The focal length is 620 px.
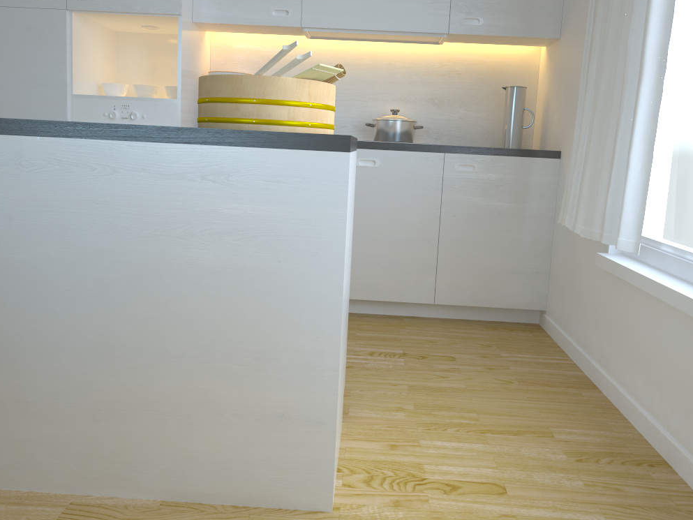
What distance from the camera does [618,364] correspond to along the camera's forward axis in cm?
236

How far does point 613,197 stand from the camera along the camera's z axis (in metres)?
2.19

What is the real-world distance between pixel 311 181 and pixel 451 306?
84.0 inches

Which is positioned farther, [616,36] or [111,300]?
[616,36]

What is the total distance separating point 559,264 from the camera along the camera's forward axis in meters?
3.13

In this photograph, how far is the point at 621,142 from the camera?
2.15 metres

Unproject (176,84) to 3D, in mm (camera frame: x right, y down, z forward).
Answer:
(-1050, -1083, 3755)

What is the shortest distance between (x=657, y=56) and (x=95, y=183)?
1.79 meters

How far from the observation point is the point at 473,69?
12.1 feet

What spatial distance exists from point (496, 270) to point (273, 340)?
202 centimetres

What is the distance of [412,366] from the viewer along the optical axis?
2.67 meters

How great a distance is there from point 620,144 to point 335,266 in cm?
127

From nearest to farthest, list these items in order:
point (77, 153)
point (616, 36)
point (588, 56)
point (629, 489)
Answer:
point (77, 153)
point (629, 489)
point (616, 36)
point (588, 56)

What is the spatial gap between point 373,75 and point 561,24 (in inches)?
43.5

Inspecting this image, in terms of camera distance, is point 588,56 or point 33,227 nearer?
point 33,227

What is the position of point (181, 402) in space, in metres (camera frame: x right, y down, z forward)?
(-0.41, 0.36, 1.57)

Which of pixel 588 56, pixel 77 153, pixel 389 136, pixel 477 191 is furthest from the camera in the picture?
pixel 389 136

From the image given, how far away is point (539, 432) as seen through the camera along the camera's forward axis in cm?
211

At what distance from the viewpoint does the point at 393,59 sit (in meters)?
3.68

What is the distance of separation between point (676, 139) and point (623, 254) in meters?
0.52

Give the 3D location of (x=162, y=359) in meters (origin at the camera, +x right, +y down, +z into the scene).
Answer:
(-0.46, 0.25, 1.56)

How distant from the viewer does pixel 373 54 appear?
3684 millimetres

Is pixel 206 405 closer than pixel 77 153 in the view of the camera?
No
